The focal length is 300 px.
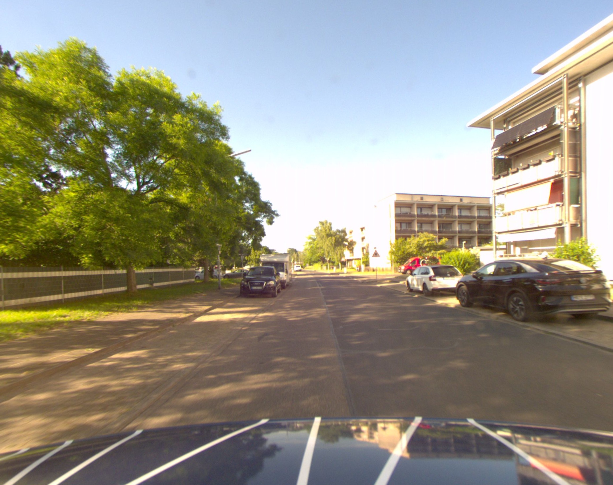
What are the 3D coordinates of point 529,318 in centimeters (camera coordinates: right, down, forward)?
(537, 182, 678)

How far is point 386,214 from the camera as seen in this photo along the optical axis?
174 feet

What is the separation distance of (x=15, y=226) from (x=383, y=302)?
38.9 ft

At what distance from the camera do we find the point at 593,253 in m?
12.7

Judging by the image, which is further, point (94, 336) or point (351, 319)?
point (351, 319)

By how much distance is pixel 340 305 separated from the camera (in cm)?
1178

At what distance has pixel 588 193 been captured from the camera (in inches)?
645

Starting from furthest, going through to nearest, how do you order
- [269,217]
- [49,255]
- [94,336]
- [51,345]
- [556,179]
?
1. [269,217]
2. [556,179]
3. [49,255]
4. [94,336]
5. [51,345]

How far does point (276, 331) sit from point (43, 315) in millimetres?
8579

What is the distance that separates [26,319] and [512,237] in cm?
2465

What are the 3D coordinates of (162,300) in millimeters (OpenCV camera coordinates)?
(-6501, 2657, 13631)

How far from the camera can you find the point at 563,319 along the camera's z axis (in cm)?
623

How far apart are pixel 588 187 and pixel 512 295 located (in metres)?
14.6

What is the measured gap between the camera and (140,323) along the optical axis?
8.67 meters

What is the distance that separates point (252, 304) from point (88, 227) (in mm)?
6811

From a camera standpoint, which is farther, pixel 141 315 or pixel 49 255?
pixel 49 255

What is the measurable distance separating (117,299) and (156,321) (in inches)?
253

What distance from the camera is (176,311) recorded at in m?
10.9

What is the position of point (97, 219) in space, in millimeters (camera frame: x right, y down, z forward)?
(-6422, -665, 9572)

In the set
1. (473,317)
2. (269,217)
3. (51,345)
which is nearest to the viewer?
(51,345)

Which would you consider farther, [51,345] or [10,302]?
[10,302]

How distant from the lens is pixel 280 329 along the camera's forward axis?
7.93 m

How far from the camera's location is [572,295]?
20.7 ft
